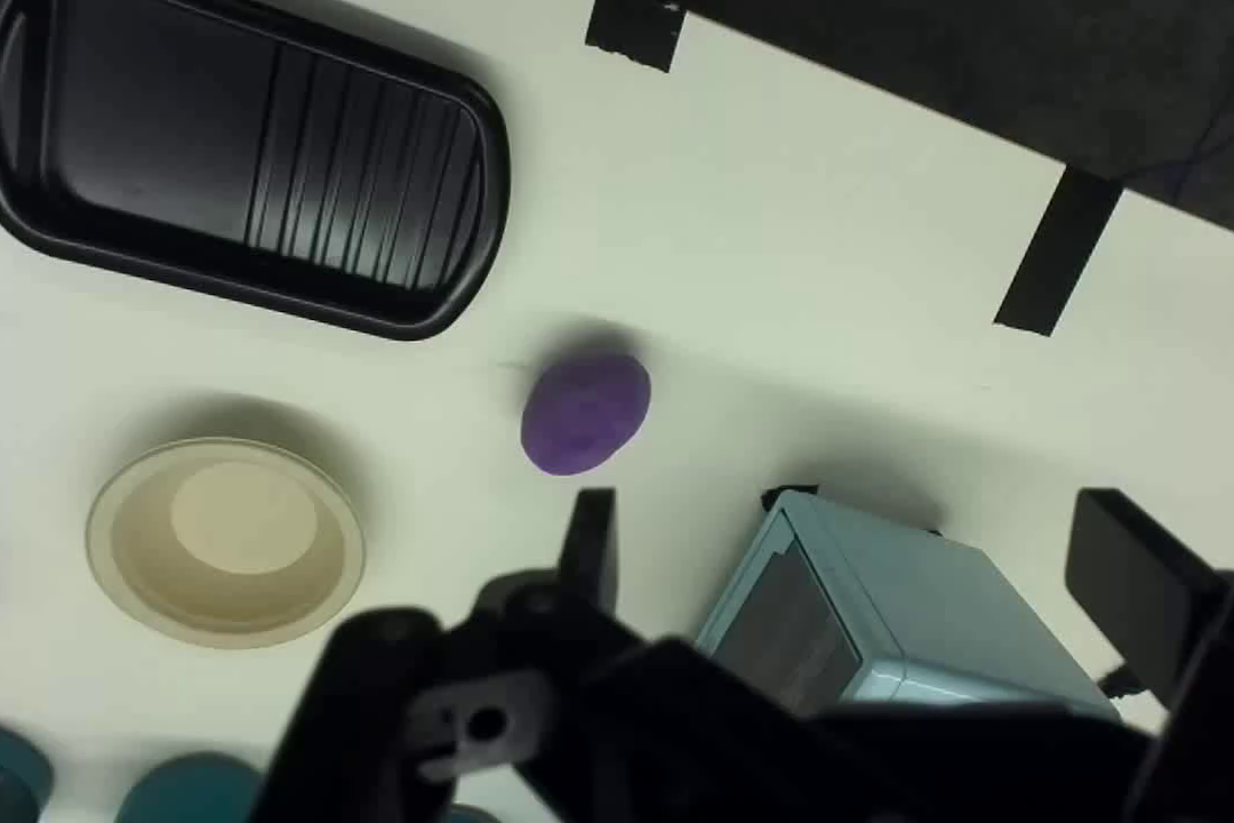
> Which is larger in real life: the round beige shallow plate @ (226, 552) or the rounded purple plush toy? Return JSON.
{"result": "round beige shallow plate"}
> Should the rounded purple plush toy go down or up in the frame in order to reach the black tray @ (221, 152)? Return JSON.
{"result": "up"}
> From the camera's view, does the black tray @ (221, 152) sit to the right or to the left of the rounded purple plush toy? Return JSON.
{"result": "left"}
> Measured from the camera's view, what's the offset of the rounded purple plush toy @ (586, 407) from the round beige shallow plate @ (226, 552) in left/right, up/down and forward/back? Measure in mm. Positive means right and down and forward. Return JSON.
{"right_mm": 244, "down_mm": -96, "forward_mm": -58}
